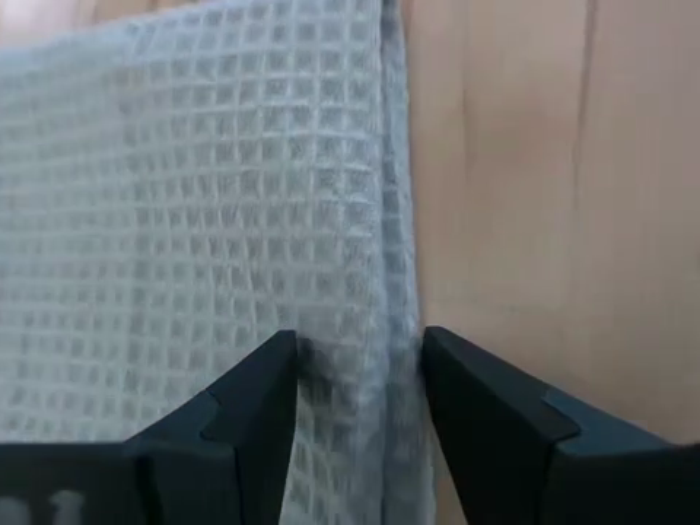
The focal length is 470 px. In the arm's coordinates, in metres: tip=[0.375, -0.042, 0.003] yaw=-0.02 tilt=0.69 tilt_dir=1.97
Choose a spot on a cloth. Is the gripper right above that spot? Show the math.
Cloth: pixel (139, 175)
Spot straight below the gripper: (357, 349)
Gap right in the picture ≈ -0.065 m
Gap up in the picture ≈ 0.054 m
Picture right, in the arm's axes = (cos(yaw), sin(yaw)) = (cos(-0.02), sin(-0.02)) = (1.000, -0.020)
Picture up, in the arm's axes = (-sin(yaw), cos(yaw)) = (0.020, 1.000)
Move = gap right × picture right + gap up × picture up = -0.065 × (1.000, -0.020) + 0.054 × (0.020, 1.000) = (-0.064, 0.055) m
New position = tip + move = (0.375, -0.042) + (-0.064, 0.055) = (0.311, 0.013) m
Distance to move = √((-0.064)² + 0.055²) = 0.084 m
Lined up (within 0.02 m)? 0.084 ≥ 0.02, so no
